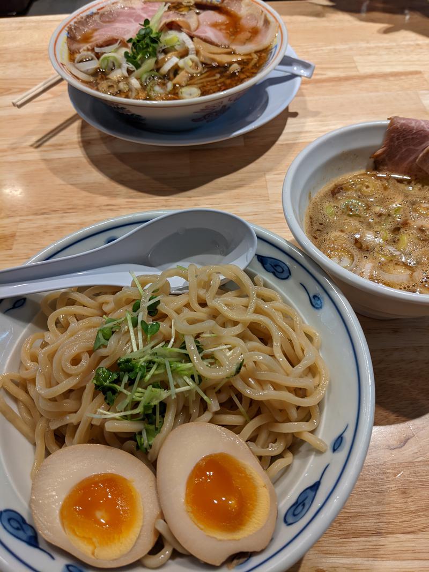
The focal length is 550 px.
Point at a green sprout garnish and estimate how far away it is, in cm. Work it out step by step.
Position in the image: (143, 45)
Edge pixels: (133, 65), (150, 22)
Apparent span = √((150 − 133)² + (65 − 22)²) = 46 px
Real span ≈ 3.8 cm
Distance from the camera = focal length × real span / apparent span = 550 × 3.8 / 46 = 45.4 cm
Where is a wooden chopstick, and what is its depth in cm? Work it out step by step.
Position in the image: (36, 91)
Edge pixels: (13, 104), (60, 76)
Apparent span = √((60 − 13)² + (104 − 76)²) = 55 px
Real span ≈ 4.8 cm
Distance from the camera = focal length × real span / apparent span = 550 × 4.8 / 55 = 48.0 cm
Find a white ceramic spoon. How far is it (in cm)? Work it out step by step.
Position in the image: (296, 67)
Edge pixels: (279, 63), (313, 70)
Apparent span = √((313 − 279)² + (70 − 63)²) = 35 px
Real span ≈ 2.9 cm
Distance from the camera = focal length × real span / apparent span = 550 × 2.9 / 35 = 45.6 cm
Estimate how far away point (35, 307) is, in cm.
32.1
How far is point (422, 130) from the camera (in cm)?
34.4
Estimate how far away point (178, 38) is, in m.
0.460
